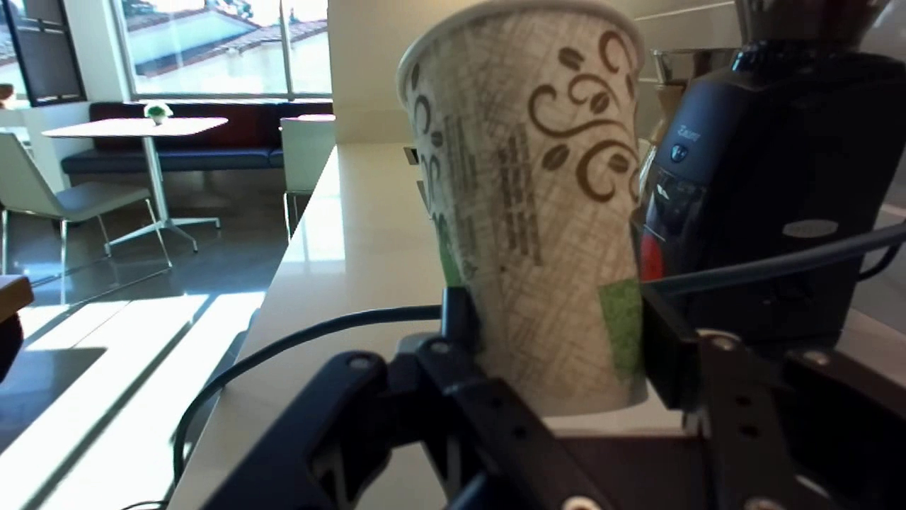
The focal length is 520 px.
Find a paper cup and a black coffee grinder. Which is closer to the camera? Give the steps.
Paper cup: at (517, 76), depth ≈ 13.8 cm
Black coffee grinder: at (781, 149), depth ≈ 34.8 cm
Compare the depths: 13.8 < 34.8
Answer: paper cup
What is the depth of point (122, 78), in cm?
365.2
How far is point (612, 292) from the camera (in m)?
0.144
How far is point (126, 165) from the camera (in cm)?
311.6
